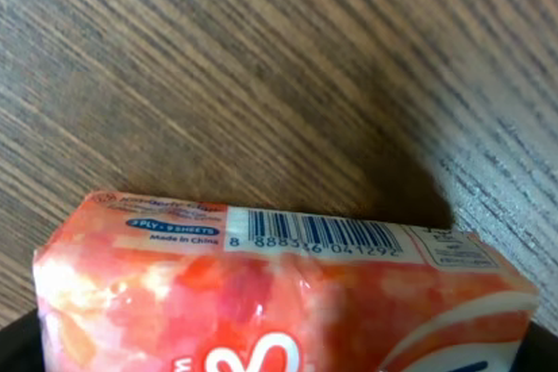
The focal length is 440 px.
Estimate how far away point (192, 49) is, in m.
0.076
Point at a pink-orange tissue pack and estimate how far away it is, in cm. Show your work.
Location: (280, 291)
Edges: (35, 288), (535, 288)
Size in pixels = 535 - 35 = 500 px
Physical size ≈ 7.3 cm
Depth = focal length * physical size / size in pixels = 440 * 7.3 / 500 = 6.4 cm
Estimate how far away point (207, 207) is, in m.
0.083
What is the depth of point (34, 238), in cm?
9.1
